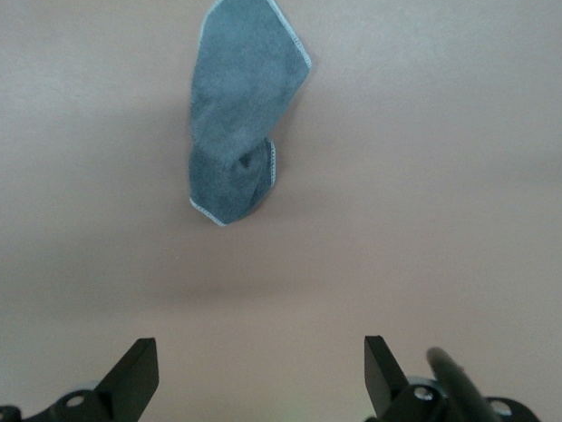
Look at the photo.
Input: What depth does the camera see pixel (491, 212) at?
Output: Around 16.3 inches.
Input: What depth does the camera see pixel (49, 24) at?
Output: Around 15.0 inches.
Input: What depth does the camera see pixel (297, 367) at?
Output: Around 20.7 inches.
